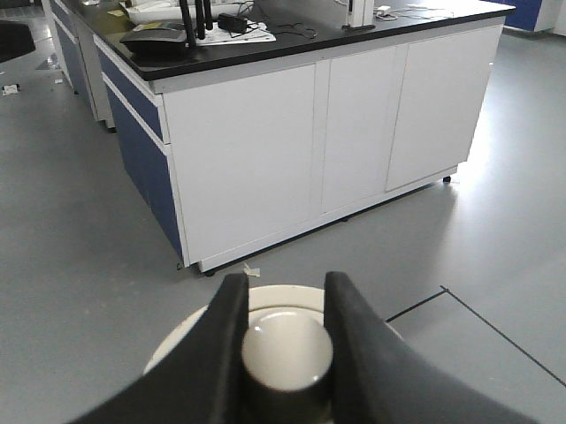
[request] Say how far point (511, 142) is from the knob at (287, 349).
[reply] 2.78 m
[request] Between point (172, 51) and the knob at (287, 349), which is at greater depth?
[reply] point (172, 51)
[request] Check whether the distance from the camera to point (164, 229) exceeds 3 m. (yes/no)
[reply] no
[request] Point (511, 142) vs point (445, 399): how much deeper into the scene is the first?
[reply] 2.46 m
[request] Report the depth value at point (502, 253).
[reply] 1.70 m
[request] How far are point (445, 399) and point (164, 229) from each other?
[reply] 1.61 m
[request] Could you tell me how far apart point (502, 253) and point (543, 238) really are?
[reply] 0.23 m
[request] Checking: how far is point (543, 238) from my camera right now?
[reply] 1.78 m
